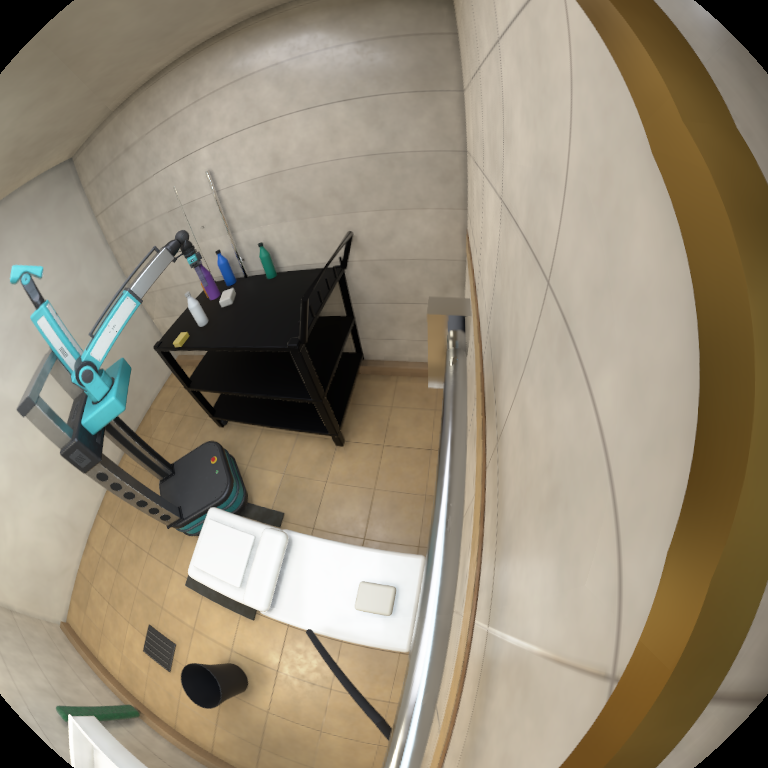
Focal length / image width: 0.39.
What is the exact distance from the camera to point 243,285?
1.69 meters

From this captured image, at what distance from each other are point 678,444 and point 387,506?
5.410ft

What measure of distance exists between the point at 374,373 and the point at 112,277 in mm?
2533

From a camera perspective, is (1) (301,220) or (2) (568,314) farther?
(1) (301,220)

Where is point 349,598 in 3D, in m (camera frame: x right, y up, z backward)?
(-0.128, -0.797, -0.902)

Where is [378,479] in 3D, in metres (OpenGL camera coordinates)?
(-0.032, -0.563, -1.693)

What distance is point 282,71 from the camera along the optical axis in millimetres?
768

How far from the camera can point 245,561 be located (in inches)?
40.15

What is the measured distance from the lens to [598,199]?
12.5 cm

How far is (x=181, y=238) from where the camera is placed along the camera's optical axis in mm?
1019

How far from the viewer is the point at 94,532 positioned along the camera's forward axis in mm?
1461

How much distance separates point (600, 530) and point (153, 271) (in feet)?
4.96

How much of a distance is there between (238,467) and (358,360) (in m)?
1.15

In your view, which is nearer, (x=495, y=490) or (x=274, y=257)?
(x=495, y=490)

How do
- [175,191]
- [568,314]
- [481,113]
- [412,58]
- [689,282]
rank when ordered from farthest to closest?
[175,191], [412,58], [481,113], [568,314], [689,282]

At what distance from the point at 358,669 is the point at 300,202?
7.982ft

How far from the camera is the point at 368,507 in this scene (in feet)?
5.20

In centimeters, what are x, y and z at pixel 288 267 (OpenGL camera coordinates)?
(-59.5, 72.5, -169.2)

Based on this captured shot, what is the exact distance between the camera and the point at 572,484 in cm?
16.9

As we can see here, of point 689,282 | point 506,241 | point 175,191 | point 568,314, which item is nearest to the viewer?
point 689,282

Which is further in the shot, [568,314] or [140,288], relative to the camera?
[140,288]

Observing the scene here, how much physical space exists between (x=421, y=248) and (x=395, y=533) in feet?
5.05

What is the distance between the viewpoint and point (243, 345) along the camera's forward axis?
4.167 feet
